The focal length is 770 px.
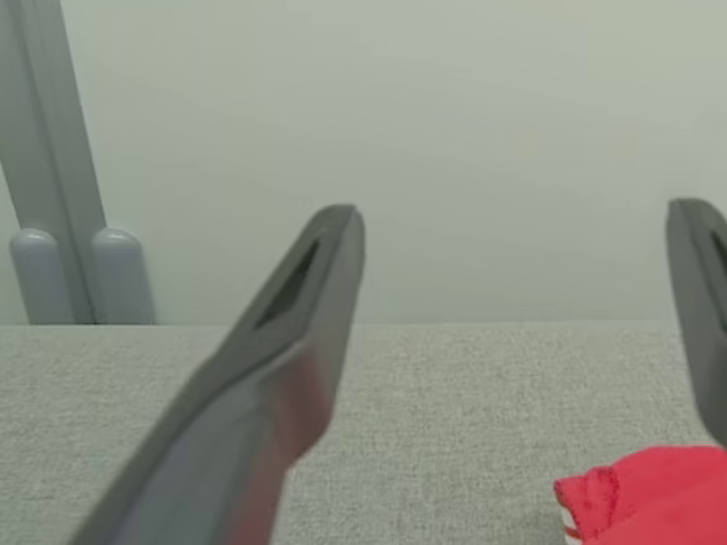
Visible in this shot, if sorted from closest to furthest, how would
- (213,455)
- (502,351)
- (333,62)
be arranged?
1. (213,455)
2. (502,351)
3. (333,62)

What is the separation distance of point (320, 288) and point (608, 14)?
0.52 meters

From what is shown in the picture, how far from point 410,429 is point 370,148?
336mm

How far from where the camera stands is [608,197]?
63.5 centimetres

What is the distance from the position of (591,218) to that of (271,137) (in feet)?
0.91

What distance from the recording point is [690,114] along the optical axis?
58.7 cm

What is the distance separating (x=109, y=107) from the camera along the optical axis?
62.8cm

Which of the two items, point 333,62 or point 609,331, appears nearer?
point 609,331

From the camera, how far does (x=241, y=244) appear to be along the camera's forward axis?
69.3cm

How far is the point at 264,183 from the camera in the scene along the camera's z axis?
0.66 meters

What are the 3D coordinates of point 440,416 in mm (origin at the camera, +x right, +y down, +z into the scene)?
(34, 61, 340)

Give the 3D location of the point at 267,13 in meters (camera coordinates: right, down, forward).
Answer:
(-0.071, -0.192, 0.570)

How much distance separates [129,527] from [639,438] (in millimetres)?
290

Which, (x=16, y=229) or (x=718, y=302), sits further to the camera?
(x=16, y=229)

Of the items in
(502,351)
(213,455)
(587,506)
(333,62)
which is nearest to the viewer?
(213,455)

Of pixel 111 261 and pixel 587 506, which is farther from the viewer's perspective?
pixel 111 261

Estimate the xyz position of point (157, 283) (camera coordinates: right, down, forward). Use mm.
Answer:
(-180, 7, 729)

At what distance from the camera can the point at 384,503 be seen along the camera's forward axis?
0.30m

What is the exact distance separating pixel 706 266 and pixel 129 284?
0.69 metres

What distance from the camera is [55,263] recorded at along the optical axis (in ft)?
2.35

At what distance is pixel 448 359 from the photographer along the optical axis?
373 millimetres

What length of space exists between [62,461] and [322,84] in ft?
1.17

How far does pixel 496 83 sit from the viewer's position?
0.58m
